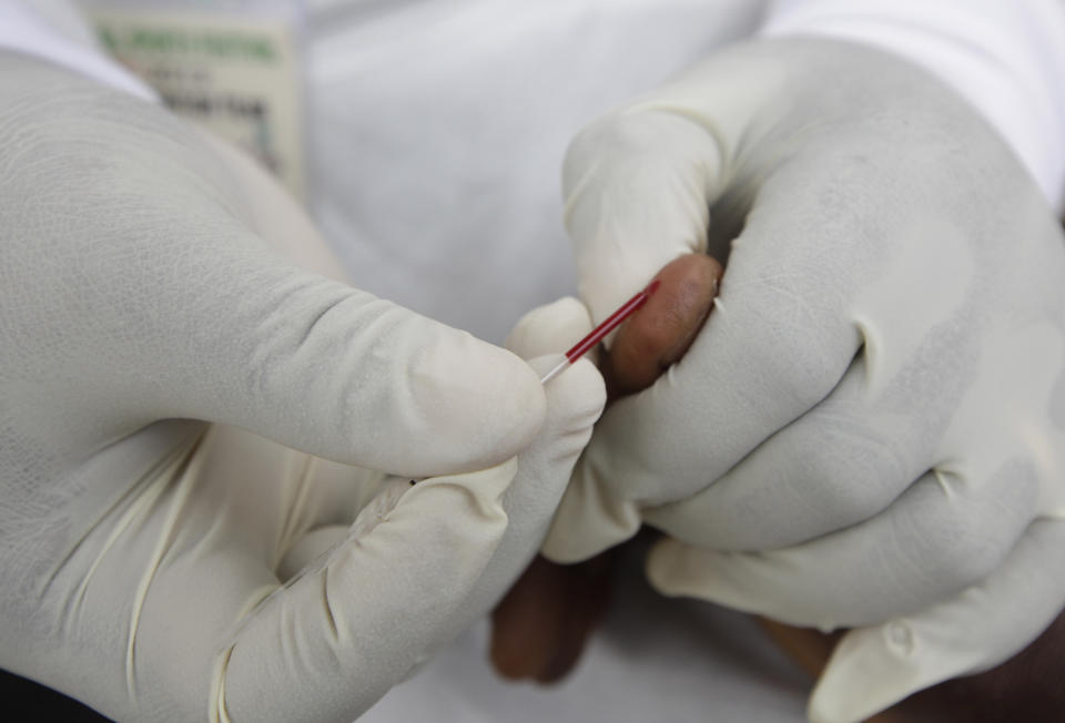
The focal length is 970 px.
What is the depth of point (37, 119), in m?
0.160
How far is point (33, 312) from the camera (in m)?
0.145
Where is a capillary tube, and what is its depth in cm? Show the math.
Location: (601, 331)
Edge pixels: (540, 383), (659, 282)
Apparent span = sqrt((659 - 540)^2 + (383 - 282)^2) = 156 px
Actual span: about 2.6 cm
Distance = focal length * actual span / apparent span = 970 * 2.6 / 156 = 16.2 cm
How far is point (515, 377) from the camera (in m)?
0.137
